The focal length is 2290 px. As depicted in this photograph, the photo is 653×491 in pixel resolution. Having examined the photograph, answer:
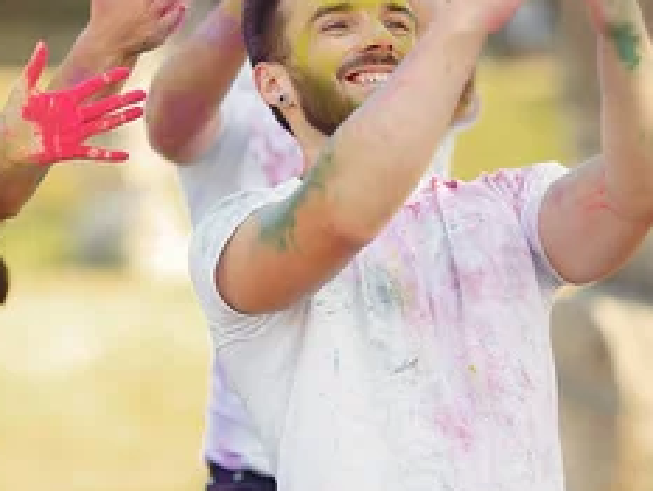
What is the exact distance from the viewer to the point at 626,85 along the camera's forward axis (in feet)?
8.48

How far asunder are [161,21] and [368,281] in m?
0.64

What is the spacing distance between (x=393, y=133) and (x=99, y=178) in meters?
14.2

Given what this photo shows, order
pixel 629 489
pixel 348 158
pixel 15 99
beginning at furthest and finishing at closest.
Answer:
pixel 629 489, pixel 15 99, pixel 348 158

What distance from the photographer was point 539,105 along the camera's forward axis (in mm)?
18741

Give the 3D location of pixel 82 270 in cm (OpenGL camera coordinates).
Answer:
(-170, -18, -1591)

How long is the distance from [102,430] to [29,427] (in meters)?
0.38

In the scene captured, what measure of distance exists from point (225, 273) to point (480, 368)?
0.32 meters

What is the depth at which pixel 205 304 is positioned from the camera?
273 cm

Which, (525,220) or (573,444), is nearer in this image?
(525,220)

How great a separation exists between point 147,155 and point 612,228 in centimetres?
1379

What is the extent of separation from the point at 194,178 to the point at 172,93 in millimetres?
288

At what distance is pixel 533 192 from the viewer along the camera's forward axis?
2.77 meters

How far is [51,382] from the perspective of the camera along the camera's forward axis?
12323mm

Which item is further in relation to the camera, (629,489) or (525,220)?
(629,489)

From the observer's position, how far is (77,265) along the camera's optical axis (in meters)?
16.0

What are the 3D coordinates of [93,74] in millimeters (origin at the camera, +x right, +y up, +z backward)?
(-317, 233, -3116)

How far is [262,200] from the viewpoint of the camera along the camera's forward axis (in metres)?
2.75

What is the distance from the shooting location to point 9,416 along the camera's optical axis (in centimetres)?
1152

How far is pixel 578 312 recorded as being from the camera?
8.02 meters

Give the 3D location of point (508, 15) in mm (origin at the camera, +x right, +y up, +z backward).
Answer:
(193, 245, -2463)

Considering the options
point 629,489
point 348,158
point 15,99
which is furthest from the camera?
point 629,489
